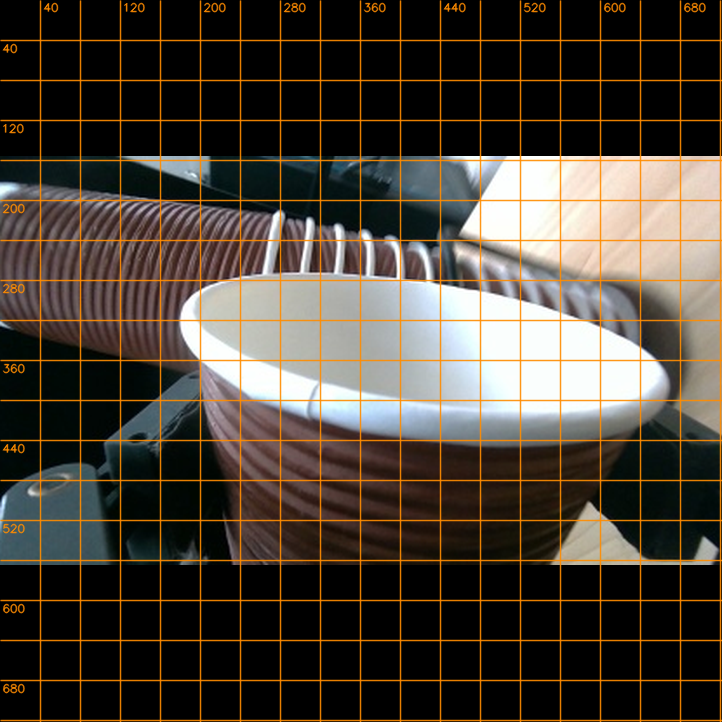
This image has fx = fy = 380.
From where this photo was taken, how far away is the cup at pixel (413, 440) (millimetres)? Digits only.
42
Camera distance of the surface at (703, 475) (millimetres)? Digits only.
63
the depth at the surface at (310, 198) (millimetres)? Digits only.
1165
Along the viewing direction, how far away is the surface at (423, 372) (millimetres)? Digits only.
97
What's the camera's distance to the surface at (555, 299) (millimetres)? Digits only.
184
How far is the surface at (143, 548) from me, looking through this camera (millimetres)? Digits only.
70
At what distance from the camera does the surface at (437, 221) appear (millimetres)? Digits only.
1469
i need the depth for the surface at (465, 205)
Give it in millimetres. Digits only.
1648
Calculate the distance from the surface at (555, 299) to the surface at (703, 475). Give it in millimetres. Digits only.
136
